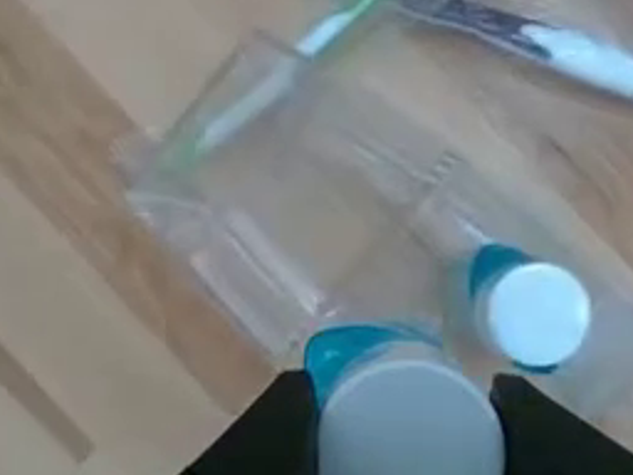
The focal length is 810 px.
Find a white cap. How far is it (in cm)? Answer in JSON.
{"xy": [535, 305], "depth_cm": 18.5}
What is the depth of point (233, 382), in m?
0.277
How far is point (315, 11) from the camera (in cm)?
27.0
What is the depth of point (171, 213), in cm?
27.8
